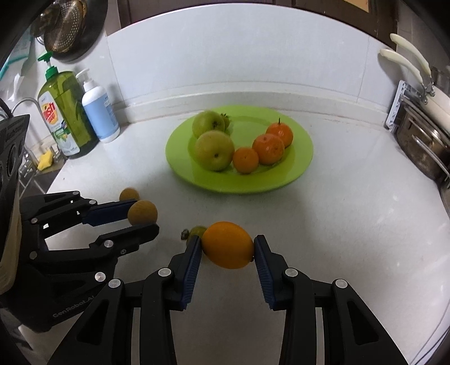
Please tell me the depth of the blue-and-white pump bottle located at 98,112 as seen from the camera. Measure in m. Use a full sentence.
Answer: The blue-and-white pump bottle located at 98,112 lies at roughly 0.262 m from the camera.
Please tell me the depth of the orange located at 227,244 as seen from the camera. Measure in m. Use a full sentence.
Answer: The orange located at 227,244 lies at roughly 0.111 m from the camera.
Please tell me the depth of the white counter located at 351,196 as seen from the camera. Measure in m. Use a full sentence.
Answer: The white counter located at 351,196 lies at roughly 0.194 m from the camera.
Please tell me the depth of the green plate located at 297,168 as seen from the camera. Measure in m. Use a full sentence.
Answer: The green plate located at 297,168 lies at roughly 0.203 m from the camera.
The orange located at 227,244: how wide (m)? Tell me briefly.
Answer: In reality, the orange located at 227,244 is 0.037 m wide.
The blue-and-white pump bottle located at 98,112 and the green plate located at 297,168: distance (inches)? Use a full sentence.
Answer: The green plate located at 297,168 lies at a distance from the blue-and-white pump bottle located at 98,112 of about 15.4 in.
